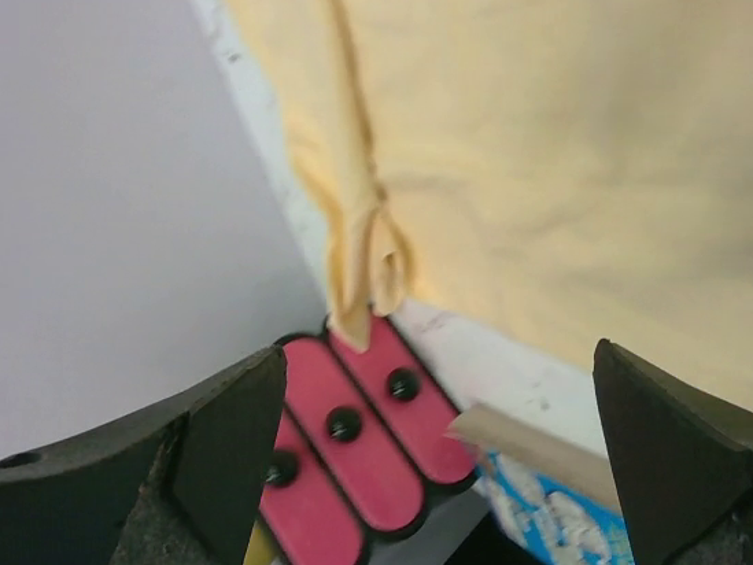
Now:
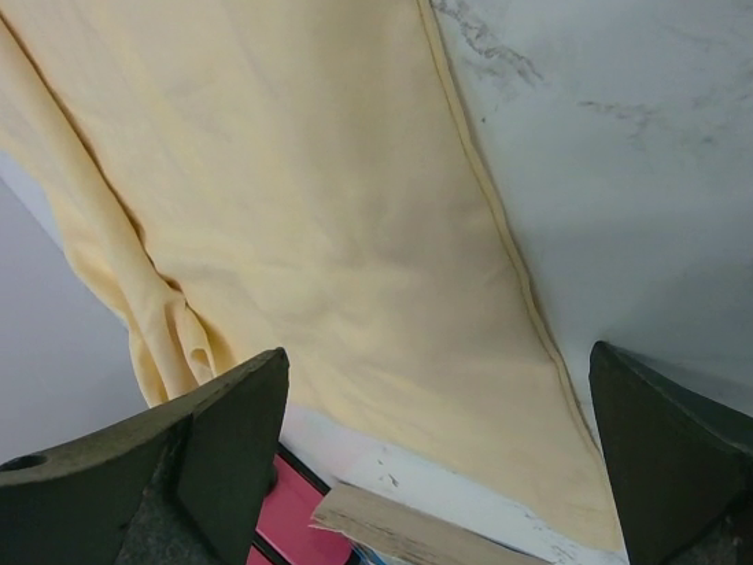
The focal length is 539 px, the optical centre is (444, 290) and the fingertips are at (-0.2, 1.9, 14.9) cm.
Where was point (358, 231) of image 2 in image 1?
[635, 150]
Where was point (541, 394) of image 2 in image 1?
out of view
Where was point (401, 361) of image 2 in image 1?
[624, 279]
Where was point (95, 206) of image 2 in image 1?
[341, 113]
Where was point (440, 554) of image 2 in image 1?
[580, 476]
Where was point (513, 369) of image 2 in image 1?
[751, 294]
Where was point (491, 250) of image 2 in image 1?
out of view
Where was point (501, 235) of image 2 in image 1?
out of view
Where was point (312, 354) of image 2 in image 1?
[515, 269]
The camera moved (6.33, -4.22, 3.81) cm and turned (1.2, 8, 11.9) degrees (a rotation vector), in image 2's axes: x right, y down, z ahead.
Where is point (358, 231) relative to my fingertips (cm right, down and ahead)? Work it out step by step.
Match in image 1: (635, 150)
Lens distortion: small
Corrected for the turn = (635, 150) rotated by (-1.2, -8, -11.9) degrees = (523, 139)
Shift in x = 523 - 358 = 165 px
Pixels from centre = 523 - 444 = 79 px
Depth = (focal length × move right - pixels from centre × move ahead) / shift = (539 × 6.33 - 79 × 3.81) / 165 = (3411.87 - 300.99) / 165 = 3110.88 / 165 = 18.9 cm
Right of the camera = (x - centre x) × depth / focal length = (358 - 444) × 18.9 / 539 = -3.0 cm
Down from the camera = (y - centre y) × depth / focal length = (231 - 290) × 18.9 / 539 = -2.1 cm
From the fingertips = (right, down, depth) - fingertips = (-3.0, -2.1, 18.9) - (-0.2, 1.9, 14.9) = (-2.8, -4.0, 4.0) cm
If I closed now, would that point be between the fingertips? no
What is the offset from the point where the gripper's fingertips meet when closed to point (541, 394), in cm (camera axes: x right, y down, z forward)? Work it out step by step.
Match in image 1: out of view, so can't triangulate
Depth by eye ≈ 17.7 cm
Right of the camera = (x - centre x) × depth / focal length = (541 - 444) × 17.7 / 539 = 3.2 cm
Down from the camera = (y - centre y) × depth / focal length = (394 - 290) × 17.7 / 539 = 3.4 cm
From the fingertips = (right, down, depth) - fingertips = (3.2, 3.4, 17.7) - (-0.2, 1.9, 14.9) = (3.4, 1.5, 2.8) cm
If I closed now, would that point be between the fingertips? no
